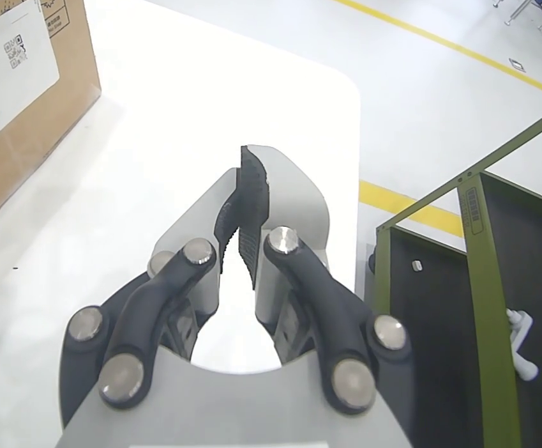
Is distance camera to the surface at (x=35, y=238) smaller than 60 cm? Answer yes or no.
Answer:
yes
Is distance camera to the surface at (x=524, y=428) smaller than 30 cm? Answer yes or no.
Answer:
no
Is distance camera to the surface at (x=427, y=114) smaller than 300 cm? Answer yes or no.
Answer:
yes
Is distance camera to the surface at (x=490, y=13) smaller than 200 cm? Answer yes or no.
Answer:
no
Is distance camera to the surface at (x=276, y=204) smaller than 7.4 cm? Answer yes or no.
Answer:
no
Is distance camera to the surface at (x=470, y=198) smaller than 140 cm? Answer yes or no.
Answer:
yes
